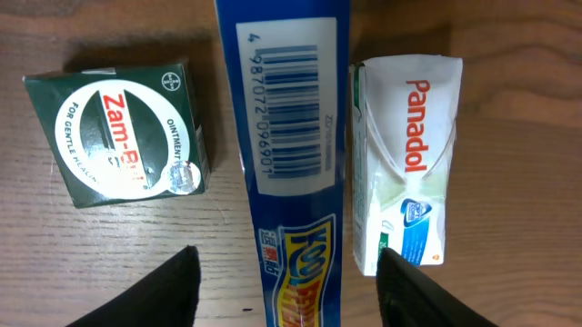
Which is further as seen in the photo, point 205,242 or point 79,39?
point 205,242

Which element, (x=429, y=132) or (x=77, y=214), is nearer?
(x=429, y=132)

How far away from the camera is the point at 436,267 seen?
220 millimetres

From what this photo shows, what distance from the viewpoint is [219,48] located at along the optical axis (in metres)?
0.147

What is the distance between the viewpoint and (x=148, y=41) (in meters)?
0.142

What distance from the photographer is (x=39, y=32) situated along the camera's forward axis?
0.135 meters

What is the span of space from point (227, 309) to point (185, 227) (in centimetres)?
7.2

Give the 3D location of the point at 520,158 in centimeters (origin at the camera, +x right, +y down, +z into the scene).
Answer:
(15.6, -0.2, 19.6)

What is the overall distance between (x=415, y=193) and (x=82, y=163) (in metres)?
0.163

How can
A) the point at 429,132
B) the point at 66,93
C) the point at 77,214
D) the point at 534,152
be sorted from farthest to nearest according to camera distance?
the point at 534,152, the point at 77,214, the point at 429,132, the point at 66,93

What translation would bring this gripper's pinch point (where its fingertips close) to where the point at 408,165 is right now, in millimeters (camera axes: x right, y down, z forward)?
(61, -33, 54)

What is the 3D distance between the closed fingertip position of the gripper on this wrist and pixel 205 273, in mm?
119

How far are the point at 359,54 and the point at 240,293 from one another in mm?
172

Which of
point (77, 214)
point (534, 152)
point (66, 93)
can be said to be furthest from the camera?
point (534, 152)

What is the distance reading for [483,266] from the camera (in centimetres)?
22.7

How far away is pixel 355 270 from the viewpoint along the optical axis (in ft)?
0.689

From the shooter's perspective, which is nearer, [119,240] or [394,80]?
[394,80]

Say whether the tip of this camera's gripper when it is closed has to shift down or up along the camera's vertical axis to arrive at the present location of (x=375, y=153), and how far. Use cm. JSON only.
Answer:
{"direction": "up", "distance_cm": 3.9}

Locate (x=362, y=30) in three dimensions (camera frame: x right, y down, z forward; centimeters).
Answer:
(3.9, -6.9, 15.4)

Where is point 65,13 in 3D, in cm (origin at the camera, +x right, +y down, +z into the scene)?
(-10.2, -6.8, 13.3)

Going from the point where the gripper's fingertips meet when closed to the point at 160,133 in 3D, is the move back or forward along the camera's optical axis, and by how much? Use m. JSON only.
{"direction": "forward", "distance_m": 0.039}

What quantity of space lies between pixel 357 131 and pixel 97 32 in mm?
136

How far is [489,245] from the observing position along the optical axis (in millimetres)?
220

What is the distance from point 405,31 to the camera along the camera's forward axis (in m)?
0.157

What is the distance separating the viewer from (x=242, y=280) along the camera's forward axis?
19.9 centimetres

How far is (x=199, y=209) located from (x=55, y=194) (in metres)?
0.078

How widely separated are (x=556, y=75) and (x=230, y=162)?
204mm
